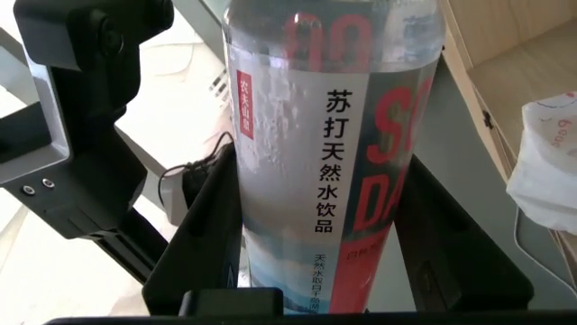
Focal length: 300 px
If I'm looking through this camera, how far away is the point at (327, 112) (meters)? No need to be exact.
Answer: 0.07 meters
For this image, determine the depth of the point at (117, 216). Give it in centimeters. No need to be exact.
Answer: 22 centimeters
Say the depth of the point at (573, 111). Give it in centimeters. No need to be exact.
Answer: 46 centimeters
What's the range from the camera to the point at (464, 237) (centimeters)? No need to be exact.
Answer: 7 centimeters
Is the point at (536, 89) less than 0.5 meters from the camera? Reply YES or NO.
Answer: NO
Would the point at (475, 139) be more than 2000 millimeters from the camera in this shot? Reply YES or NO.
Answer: NO
